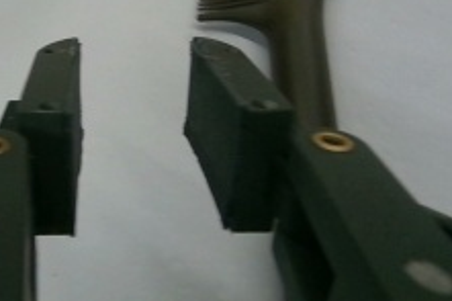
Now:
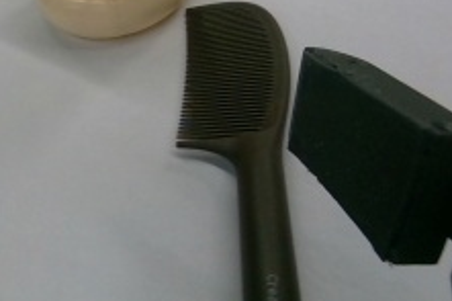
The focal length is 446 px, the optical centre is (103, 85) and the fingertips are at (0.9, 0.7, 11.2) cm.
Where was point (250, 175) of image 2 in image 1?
[284, 41]
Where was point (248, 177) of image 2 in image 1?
[282, 44]
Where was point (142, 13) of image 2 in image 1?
out of view
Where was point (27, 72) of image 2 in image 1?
out of view
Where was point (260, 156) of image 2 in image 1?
[296, 20]
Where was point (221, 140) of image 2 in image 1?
[250, 7]
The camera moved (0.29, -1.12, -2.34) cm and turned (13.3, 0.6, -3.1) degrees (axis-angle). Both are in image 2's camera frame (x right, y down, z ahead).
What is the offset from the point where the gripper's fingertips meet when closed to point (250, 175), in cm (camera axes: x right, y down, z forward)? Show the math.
Match in image 1: (284, 41)
Lens distortion: small
Without the rotation = (284, 41) rotated by (-13.3, -0.6, 3.1) degrees = (279, 155)
Shift in x = 279 - 250 = 29 px
Pixels from centre = 279 - 103 = 176 px
Depth = (focal length × move right - pixels from centre × move ahead) / shift = (446 × 0.29 - 176 × (-2.34)) / 29 = (129.34 - (-411.84)) / 29 = 541.18 / 29 = 18.7 cm
Right of the camera = (x - centre x) × depth / focal length = (250 - 103) × 18.7 / 446 = 6.2 cm
Down from the camera = (y - centre y) × depth / focal length = (175 - 85) × 18.7 / 446 = 3.8 cm
From the fingertips = (right, down, depth) - fingertips = (6.2, 3.8, 18.7) - (0.9, 0.7, 11.2) = (5.3, 3.1, 7.5) cm
Between the fingers? no
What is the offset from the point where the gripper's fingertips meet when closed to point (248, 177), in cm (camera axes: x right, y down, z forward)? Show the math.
Match in image 1: (282, 44)
Lens distortion: small
Without the rotation = (282, 44) rotated by (-13.3, -0.6, 3.1) degrees = (277, 158)
Shift in x = 277 - 248 = 29 px
Pixels from centre = 277 - 103 = 174 px
Depth = (focal length × move right - pixels from centre × move ahead) / shift = (446 × 0.29 - 174 × (-2.34)) / 29 = (129.34 - (-407.16)) / 29 = 536.5 / 29 = 18.5 cm
Right of the camera = (x - centre x) × depth / focal length = (248 - 103) × 18.5 / 446 = 6.0 cm
Down from the camera = (y - centre y) × depth / focal length = (177 - 85) × 18.5 / 446 = 3.8 cm
From the fingertips = (right, down, depth) - fingertips = (6.0, 3.8, 18.5) - (0.9, 0.7, 11.2) = (5.1, 3.1, 7.3) cm
Between the fingers? no
